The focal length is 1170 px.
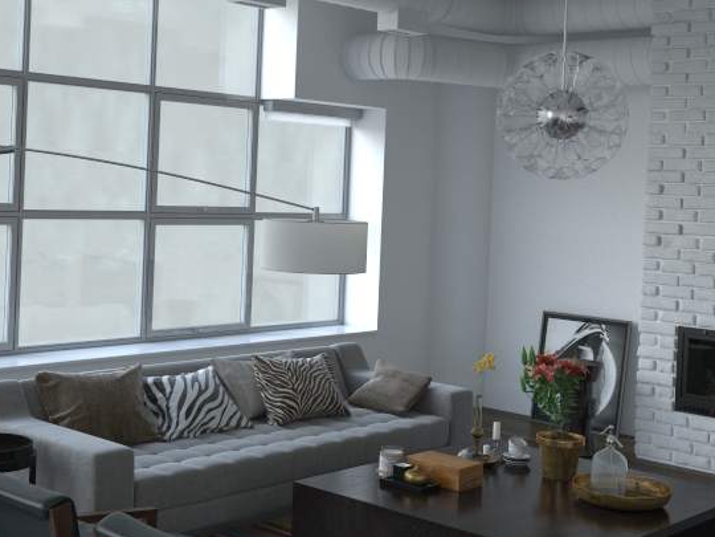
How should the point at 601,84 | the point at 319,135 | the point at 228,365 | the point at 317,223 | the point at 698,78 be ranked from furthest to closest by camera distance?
1. the point at 319,135
2. the point at 601,84
3. the point at 698,78
4. the point at 228,365
5. the point at 317,223

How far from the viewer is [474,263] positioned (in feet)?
28.7

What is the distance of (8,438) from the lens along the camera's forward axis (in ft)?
15.9

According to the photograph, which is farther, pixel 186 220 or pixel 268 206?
pixel 268 206

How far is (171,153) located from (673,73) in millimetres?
20636

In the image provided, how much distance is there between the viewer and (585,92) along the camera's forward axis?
4792 mm

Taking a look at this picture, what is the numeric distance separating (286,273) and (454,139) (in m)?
22.0

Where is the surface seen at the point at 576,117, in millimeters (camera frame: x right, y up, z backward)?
(900, 622, -4843)

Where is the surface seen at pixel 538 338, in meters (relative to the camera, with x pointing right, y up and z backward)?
(1.30, -0.50, -8.56)

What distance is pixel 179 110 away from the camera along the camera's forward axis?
2743 centimetres

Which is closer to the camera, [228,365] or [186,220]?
[228,365]

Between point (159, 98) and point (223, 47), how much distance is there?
21792 mm

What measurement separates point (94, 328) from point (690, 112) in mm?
19522

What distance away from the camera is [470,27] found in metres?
7.86

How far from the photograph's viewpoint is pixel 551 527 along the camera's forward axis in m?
4.39

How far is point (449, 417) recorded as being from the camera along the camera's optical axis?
635cm

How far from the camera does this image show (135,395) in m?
5.45

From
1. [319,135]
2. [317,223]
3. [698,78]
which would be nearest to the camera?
[317,223]

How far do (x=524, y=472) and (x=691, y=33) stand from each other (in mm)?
3250

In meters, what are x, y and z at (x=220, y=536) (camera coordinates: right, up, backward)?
(-0.62, -1.20, -5.36)

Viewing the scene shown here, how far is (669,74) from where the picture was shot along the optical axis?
283 inches

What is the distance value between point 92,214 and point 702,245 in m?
3.62

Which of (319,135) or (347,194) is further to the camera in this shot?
(319,135)
